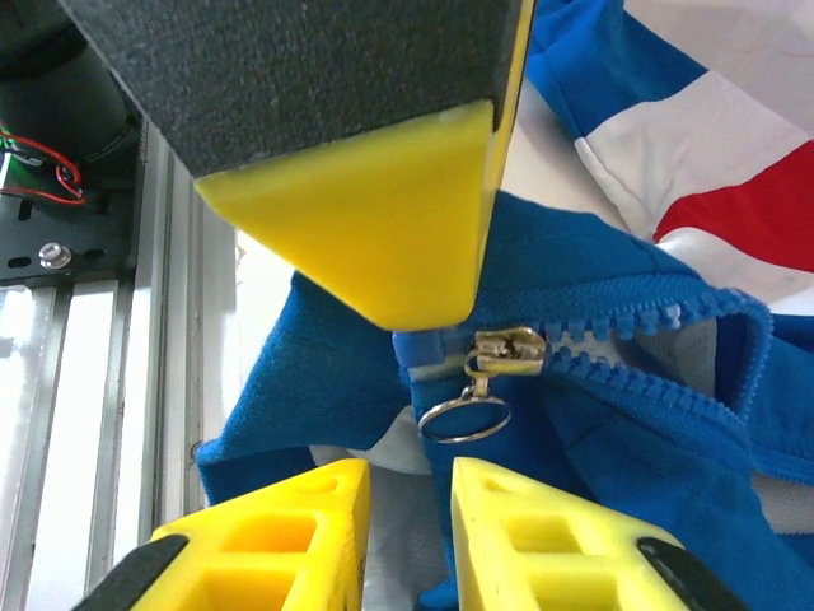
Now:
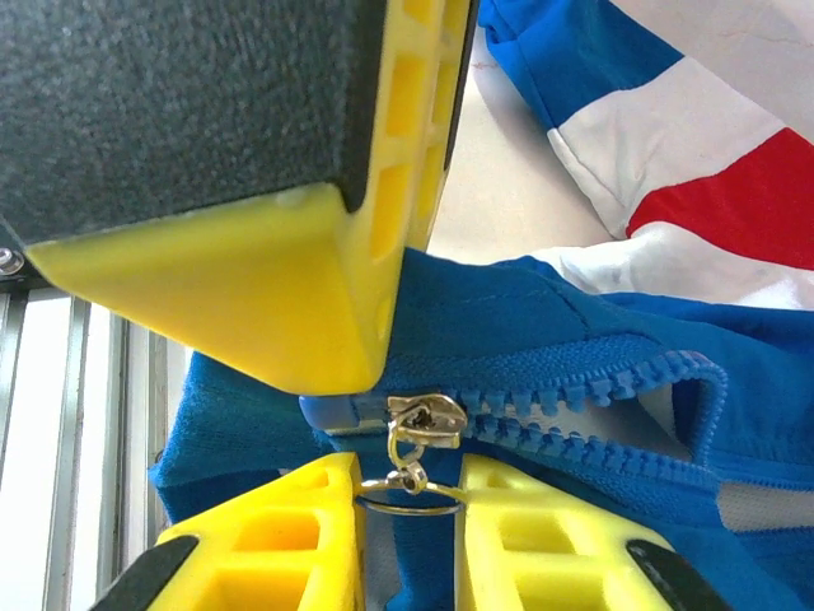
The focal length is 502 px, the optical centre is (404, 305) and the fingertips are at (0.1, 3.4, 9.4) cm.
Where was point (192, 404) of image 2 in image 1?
[271, 361]
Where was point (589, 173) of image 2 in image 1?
[616, 181]
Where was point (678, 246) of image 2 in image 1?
[707, 251]
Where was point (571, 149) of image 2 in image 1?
[598, 158]
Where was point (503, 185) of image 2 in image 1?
[533, 191]
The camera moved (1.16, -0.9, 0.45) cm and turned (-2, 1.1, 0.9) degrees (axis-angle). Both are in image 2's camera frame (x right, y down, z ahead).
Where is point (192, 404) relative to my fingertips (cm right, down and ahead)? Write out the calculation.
Same point in image 1: (271, 361)
Lens distortion: small
Corrected for the turn = (271, 361) rotated by (2, -1.1, -0.9) degrees = (262, 346)
Parallax in x = 262 - 192 = 70 px
Pixels from centre = 262 - 404 = -142 px
Depth = (focal length * move right - pixels from centre * move ahead) / parallax = (502 * 1.16 - (-142) * 0.45) / 70 = (582.32 - (-63.9)) / 70 = 646.22 / 70 = 9.2 cm
Right of the camera = (x - centre x) * depth / focal length = (192 - 404) * 9.2 / 502 = -3.9 cm
Down from the camera = (y - centre y) * depth / focal length = (404 - 305) * 9.2 / 502 = 1.8 cm
Offset = (right, down, depth) - fingertips = (-3.9, 1.8, 9.2) - (0.1, 3.4, 9.4) = (-4.0, -1.6, -0.2) cm
Between the fingers? maybe
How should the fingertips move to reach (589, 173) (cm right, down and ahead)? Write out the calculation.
Same point in image 1: (616, 181)
Lens distortion: small
Corrected for the turn = (616, 181) rotated by (2, -1.1, -0.9) degrees = (605, 160)
Parallax in x = 605 - 589 = 16 px
Pixels from centre = 605 - 404 = 201 px
Depth = (focal length * move right - pixels from centre * move ahead) / parallax = (502 * 1.16 - 201 * 0.45) / 16 = (582.32 - 90.45) / 16 = 491.87 / 16 = 30.7 cm
Right of the camera = (x - centre x) * depth / focal length = (589 - 404) * 30.7 / 502 = 11.3 cm
Down from the camera = (y - centre y) * depth / focal length = (173 - 305) * 30.7 / 502 = -8.1 cm
Offset = (right, down, depth) - fingertips = (11.3, -8.1, 30.7) - (0.1, 3.4, 9.4) = (11.2, -11.5, 21.3) cm
Between the fingers? no
